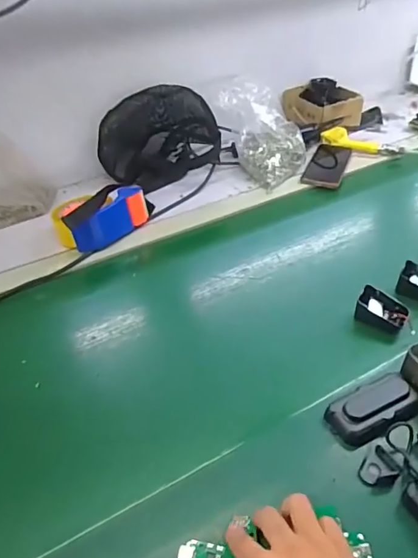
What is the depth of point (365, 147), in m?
0.997
